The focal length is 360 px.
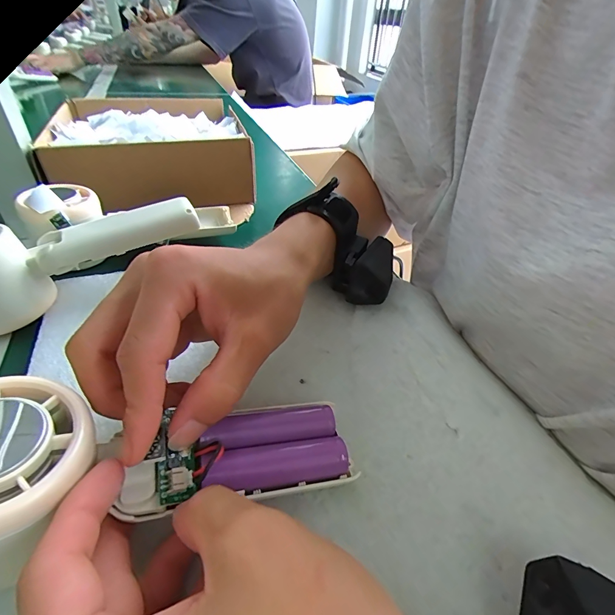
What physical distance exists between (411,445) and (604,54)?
18.5 cm

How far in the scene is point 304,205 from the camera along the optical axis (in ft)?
0.83

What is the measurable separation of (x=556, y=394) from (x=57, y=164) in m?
0.42

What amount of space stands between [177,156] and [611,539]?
1.309 ft

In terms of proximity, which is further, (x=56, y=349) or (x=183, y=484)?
(x=56, y=349)

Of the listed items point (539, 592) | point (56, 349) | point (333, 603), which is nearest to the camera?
point (333, 603)

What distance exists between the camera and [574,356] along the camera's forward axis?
0.535 ft

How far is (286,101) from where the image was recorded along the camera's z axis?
4.056 ft

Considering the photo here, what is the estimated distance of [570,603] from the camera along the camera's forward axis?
10.9cm

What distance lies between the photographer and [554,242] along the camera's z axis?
0.519ft

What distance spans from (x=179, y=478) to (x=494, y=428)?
0.15 metres

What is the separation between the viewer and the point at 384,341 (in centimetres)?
23.7

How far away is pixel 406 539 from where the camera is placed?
154 mm

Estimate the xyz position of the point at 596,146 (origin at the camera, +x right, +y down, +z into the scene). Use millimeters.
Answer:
(117, -65, 144)

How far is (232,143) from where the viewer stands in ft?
1.18

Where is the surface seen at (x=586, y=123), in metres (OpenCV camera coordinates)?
(0.116, -0.077, 0.148)

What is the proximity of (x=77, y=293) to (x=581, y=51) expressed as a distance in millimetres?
319

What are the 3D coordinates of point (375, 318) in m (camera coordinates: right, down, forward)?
(0.049, 0.008, 0.257)

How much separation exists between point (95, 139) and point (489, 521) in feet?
1.53

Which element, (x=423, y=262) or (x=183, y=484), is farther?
(x=423, y=262)

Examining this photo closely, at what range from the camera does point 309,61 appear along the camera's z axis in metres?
1.27

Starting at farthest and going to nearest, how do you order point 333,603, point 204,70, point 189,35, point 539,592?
point 204,70 → point 189,35 → point 539,592 → point 333,603

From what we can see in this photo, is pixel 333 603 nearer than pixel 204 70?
Yes
